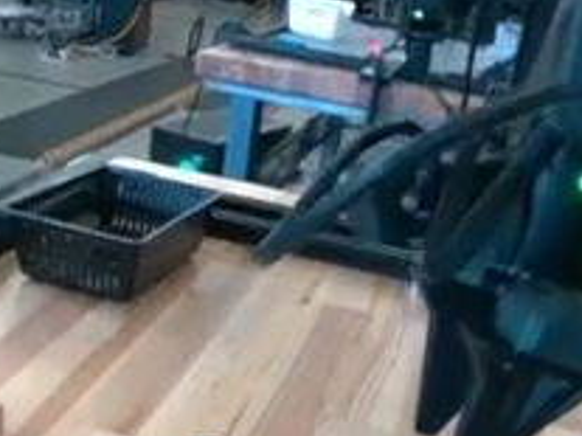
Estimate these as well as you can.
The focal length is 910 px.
**How far into the scene is the spot at <88, 130>, counting from the camera? In inches, please. Leave out the unit.**
166

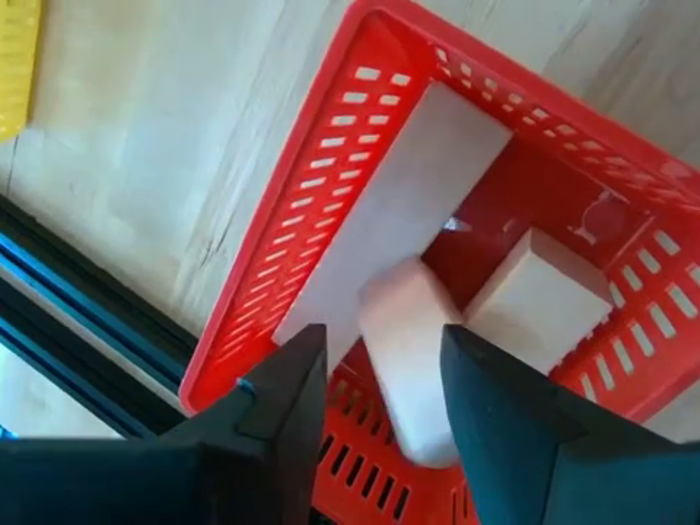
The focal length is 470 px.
**How far into the scene is the spot at <276, 314>, counting from the camera? In inches, please. Leave out the unit.**
8

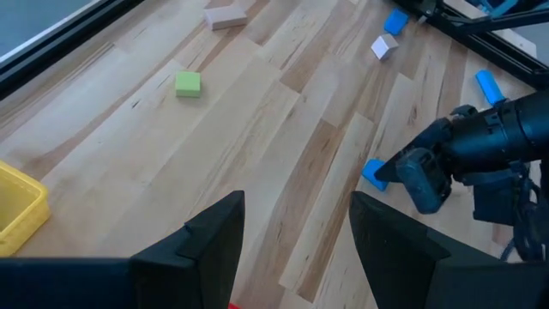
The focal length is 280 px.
**How far into the scene is the spot at <470, 101>, counting from the camera? In inches, please. Leave out the unit.**
21

